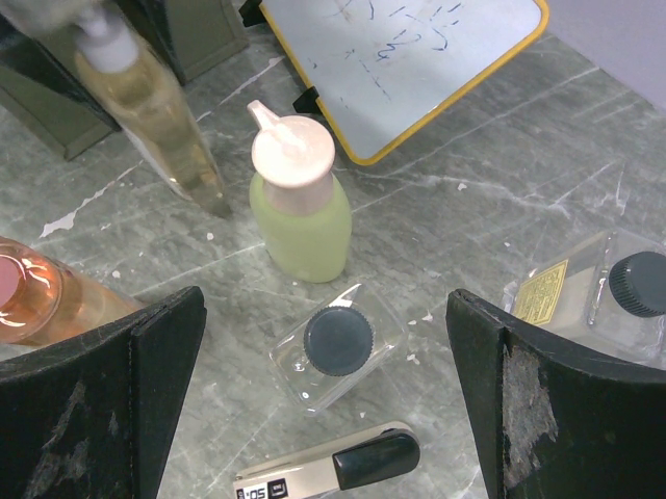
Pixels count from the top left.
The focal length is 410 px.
I'd like to know the width of the black cap seen at (338, 333). Use meters. Round it. 0.03
Do you think the green bottle or the yellow label is closer to the camera? green bottle
How far does the camera sit from the black cap seen at (338, 333)? Use meters. Round it. 0.20
